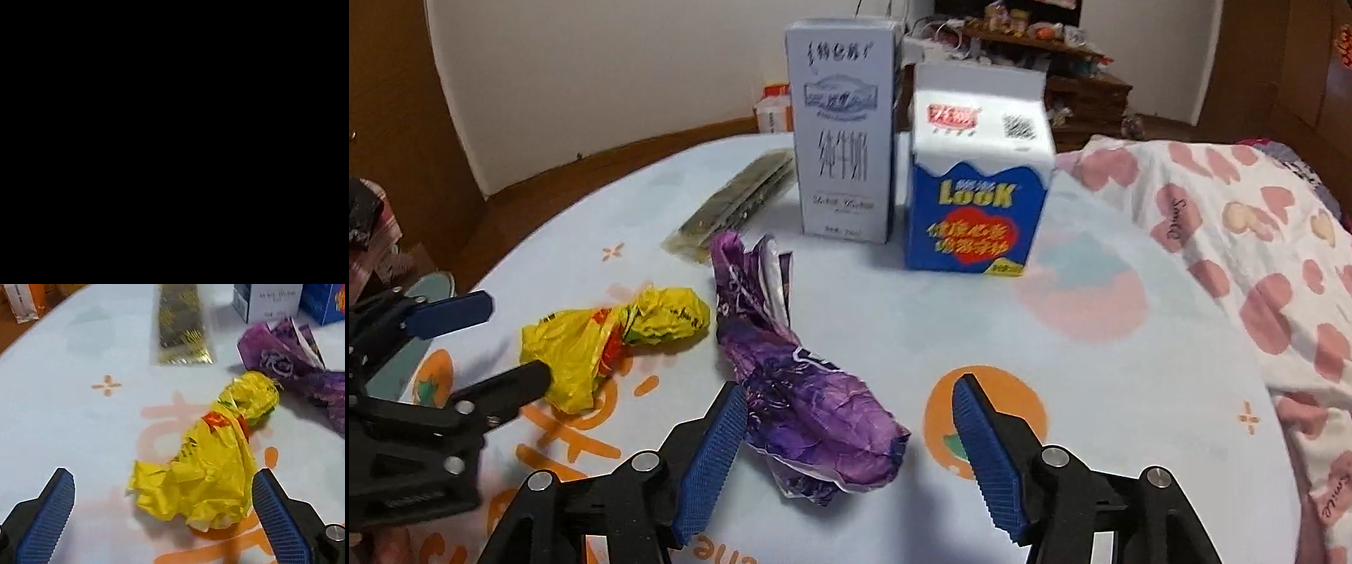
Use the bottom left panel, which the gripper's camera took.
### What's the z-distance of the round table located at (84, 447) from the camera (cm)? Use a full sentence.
From the lens, the round table located at (84, 447) is about 17.0 centimetres away.

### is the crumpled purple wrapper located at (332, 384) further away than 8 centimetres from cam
yes

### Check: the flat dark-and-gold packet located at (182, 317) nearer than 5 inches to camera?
no

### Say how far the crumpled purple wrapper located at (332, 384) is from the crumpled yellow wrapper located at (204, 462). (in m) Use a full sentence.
The Euclidean distance from the crumpled purple wrapper located at (332, 384) to the crumpled yellow wrapper located at (204, 462) measures 0.093 metres.

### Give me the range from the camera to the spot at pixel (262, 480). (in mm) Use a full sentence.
The depth of the spot at pixel (262, 480) is 105 millimetres.

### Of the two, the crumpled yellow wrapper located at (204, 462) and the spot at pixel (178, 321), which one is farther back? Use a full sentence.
For the crumpled yellow wrapper located at (204, 462) versus the spot at pixel (178, 321), the deeper object is the spot at pixel (178, 321).

